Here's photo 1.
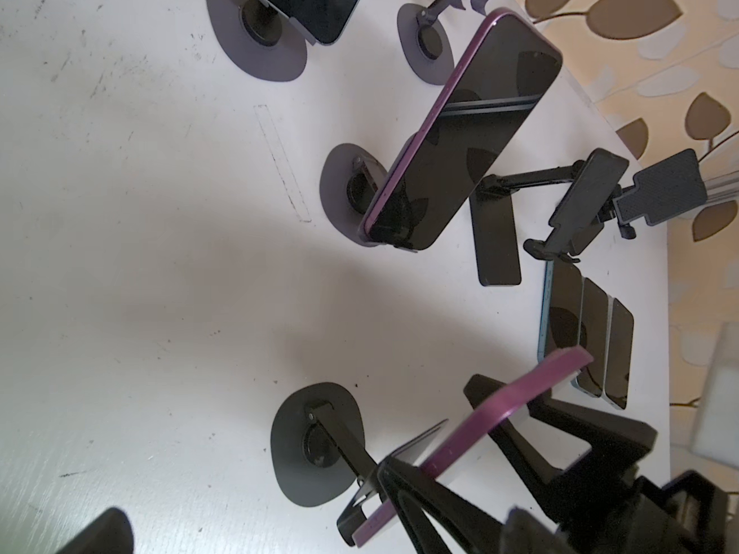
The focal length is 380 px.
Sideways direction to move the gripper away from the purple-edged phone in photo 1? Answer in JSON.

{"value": "left"}

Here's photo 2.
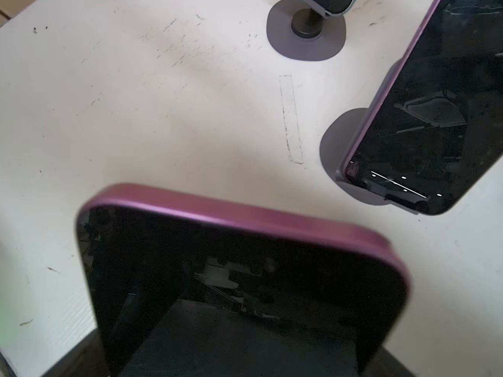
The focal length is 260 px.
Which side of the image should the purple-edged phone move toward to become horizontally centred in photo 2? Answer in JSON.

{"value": "left"}

